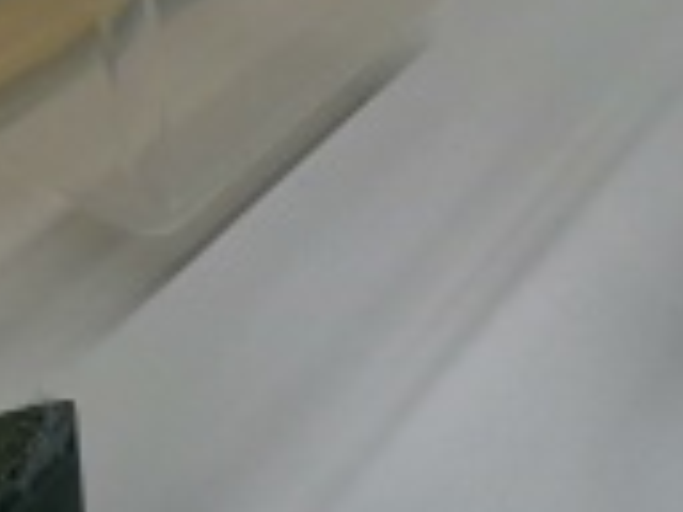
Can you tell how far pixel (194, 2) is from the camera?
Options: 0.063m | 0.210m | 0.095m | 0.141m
0.210m
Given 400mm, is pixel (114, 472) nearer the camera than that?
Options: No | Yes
Yes
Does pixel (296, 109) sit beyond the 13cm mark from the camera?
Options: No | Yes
Yes
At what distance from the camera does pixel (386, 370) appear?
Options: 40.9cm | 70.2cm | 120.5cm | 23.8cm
23.8cm
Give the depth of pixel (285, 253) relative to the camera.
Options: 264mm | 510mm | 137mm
264mm
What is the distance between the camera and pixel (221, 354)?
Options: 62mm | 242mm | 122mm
242mm
